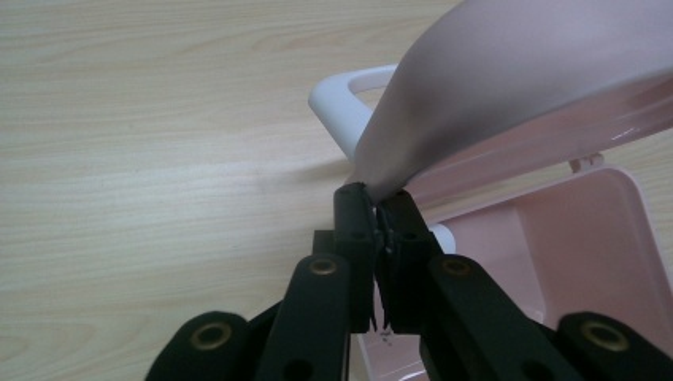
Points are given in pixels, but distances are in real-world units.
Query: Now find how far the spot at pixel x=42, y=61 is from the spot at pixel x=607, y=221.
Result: 0.487 metres.
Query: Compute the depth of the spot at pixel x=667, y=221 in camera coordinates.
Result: 0.392 metres.
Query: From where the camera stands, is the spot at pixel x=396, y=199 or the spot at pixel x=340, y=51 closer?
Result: The spot at pixel x=396, y=199.
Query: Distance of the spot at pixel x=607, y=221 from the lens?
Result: 0.270 metres.
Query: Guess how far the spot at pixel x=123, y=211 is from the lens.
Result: 0.295 metres.
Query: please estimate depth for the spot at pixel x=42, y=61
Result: 0.294 metres.
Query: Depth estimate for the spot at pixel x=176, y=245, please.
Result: 0.301 metres.
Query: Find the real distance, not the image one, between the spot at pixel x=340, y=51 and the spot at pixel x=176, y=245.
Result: 0.239 metres.
